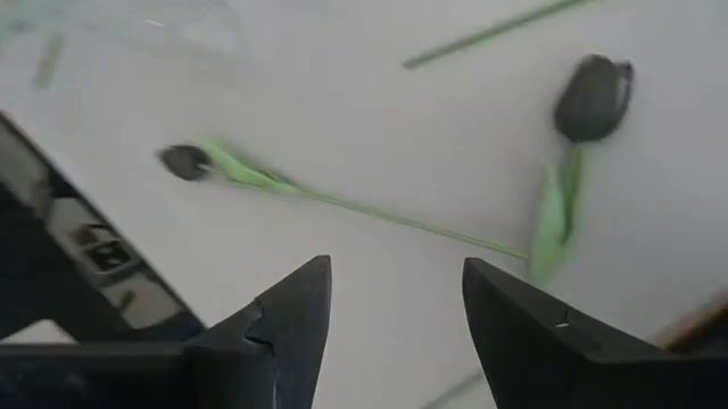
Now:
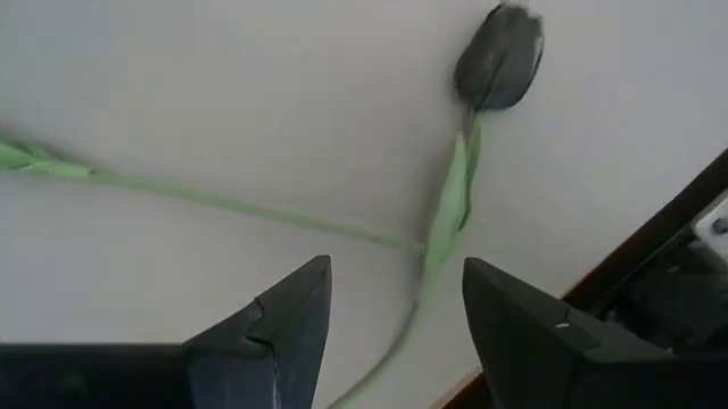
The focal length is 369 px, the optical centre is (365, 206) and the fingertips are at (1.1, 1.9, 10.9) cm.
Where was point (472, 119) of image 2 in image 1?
[571, 149]
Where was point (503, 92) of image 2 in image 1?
[592, 127]
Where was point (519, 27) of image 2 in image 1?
[601, 73]
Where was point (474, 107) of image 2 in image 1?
[572, 140]
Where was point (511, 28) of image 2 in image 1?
[594, 74]
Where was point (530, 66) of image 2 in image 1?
[615, 104]
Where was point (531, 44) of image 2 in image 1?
[614, 86]
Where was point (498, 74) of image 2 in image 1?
[586, 112]
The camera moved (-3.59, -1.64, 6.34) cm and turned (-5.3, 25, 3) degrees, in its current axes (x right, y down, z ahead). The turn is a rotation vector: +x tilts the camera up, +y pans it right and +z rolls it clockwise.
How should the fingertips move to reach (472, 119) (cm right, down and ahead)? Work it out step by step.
In image 1: (571, 149)
Lens distortion: small
With the camera's turn undone = (571, 149) rotated by (5.3, -25, -3) degrees = (390, 117)
Shift in x = 390 - 472 = -82 px
Pixels from centre = 390 - 365 = 25 px
Depth = (focal length * move right - pixels from centre * move ahead) / shift = (369 * (-3.59) - 25 * 6.34) / (-82) = (-1324.71 - 158.5) / (-82) = -1483.21 / (-82) = 18.1 cm
Right of the camera = (x - centre x) * depth / focal length = (472 - 365) * 18.1 / 369 = 5.2 cm
Down from the camera = (y - centre y) * depth / focal length = (119 - 206) * 18.1 / 369 = -4.3 cm
From the fingertips = (right, down, depth) - fingertips = (5.2, -4.3, 18.1) - (1.1, 1.9, 10.9) = (4.1, -6.2, 7.2) cm
Would closing now pinch that exact spot? no
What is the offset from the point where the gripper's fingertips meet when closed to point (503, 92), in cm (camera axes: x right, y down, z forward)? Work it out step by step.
In image 1: (592, 127)
Lens distortion: small
With the camera's turn undone = (592, 127) rotated by (5.3, -25, -3) degrees = (406, 98)
Shift in x = 406 - 503 = -97 px
Pixels from centre = 406 - 365 = 41 px
Depth = (focal length * move right - pixels from centre * move ahead) / shift = (369 * (-3.59) - 41 * 6.34) / (-97) = (-1324.71 - 259.94) / (-97) = -1584.65 / (-97) = 16.3 cm
Right of the camera = (x - centre x) * depth / focal length = (503 - 365) * 16.3 / 369 = 6.1 cm
Down from the camera = (y - centre y) * depth / focal length = (92 - 206) * 16.3 / 369 = -5.0 cm
From the fingertips = (right, down, depth) - fingertips = (6.1, -5.0, 16.3) - (1.1, 1.9, 10.9) = (5.0, -6.9, 5.4) cm
Would closing now pinch that exact spot? no
